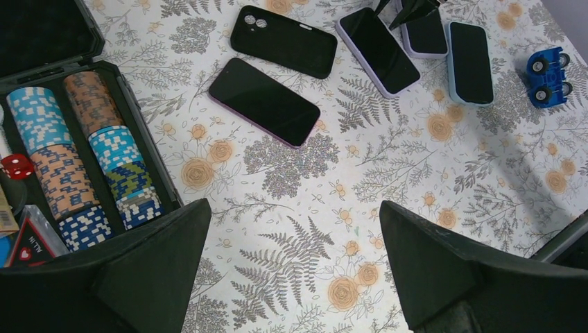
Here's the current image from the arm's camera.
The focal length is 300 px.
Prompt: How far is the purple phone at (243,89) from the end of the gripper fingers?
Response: 11.5 inches

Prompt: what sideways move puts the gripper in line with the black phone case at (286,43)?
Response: Left: 0.4 inches

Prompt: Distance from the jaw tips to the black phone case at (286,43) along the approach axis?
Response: 13.5 inches

